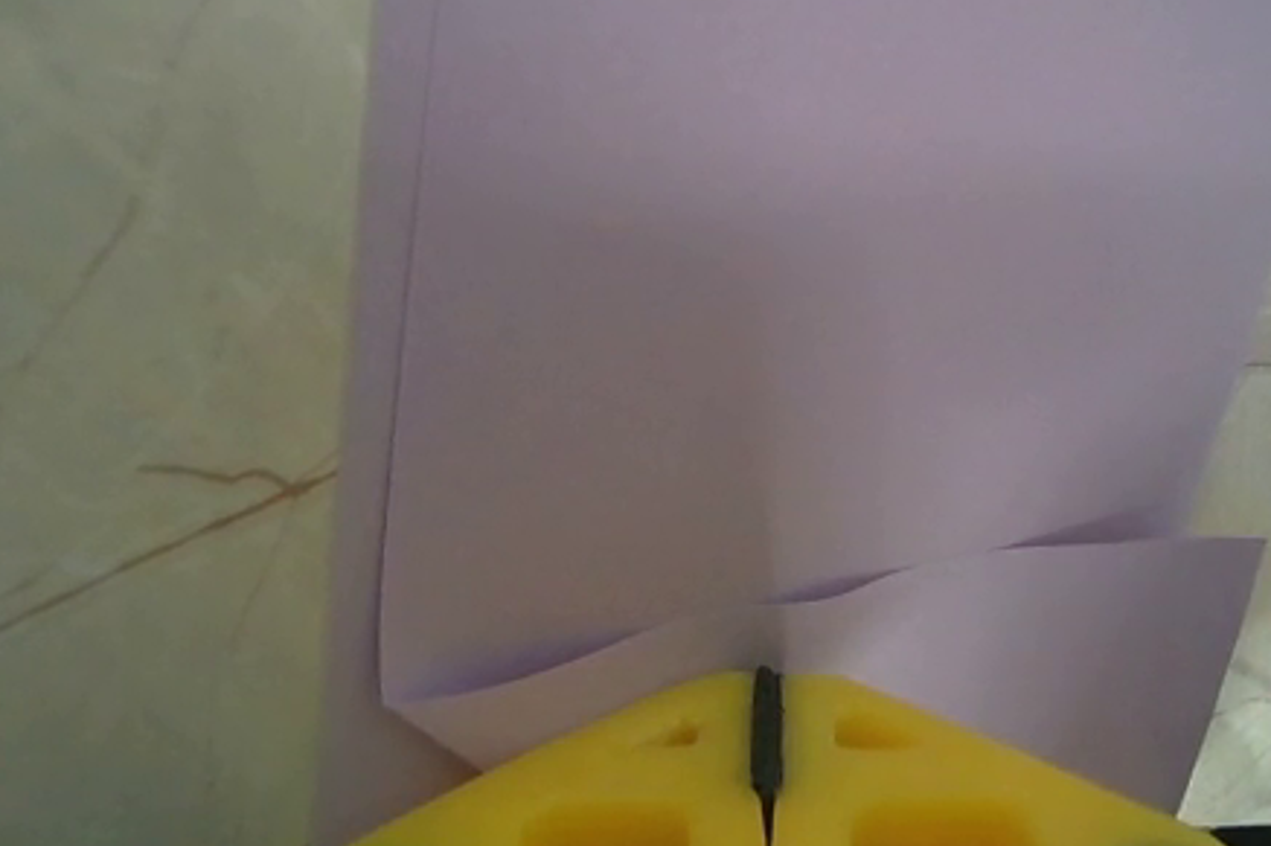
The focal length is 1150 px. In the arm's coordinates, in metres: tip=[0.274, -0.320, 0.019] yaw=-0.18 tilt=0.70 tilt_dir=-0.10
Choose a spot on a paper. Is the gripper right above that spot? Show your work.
Paper: at (862, 129)
Going straight down, the gripper lands at: (747, 720)
Offset right in the picture ≈ 0.010 m
Offset up in the picture ≈ 0.049 m
Picture right, in the arm's axes = (cos(yaw), sin(yaw)) = (cos(-0.18), sin(-0.18)) = (0.984, -0.179)
Picture up, in the arm's axes = (-sin(yaw), cos(yaw)) = (0.179, 0.984)
Move = offset right × picture right + offset up × picture up = 0.010 × (0.984, -0.179) + 0.049 × (0.179, 0.984) = (0.019, 0.046) m
Target = tip + move = (0.274, -0.320) + (0.019, 0.046) = (0.293, -0.274) m
Distance to move = √(0.019² + 0.046²) = 0.050 m
Lined up (within 0.02 m)? 0.050 ≥ 0.02, so no
